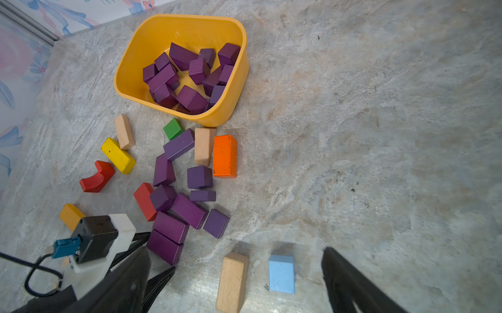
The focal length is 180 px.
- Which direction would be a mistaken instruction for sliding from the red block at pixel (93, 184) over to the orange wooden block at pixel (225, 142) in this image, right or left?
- Left
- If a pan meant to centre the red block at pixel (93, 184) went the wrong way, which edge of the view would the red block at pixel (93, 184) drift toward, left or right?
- Left
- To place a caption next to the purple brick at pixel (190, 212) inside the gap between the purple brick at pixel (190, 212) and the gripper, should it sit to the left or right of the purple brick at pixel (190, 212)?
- Right
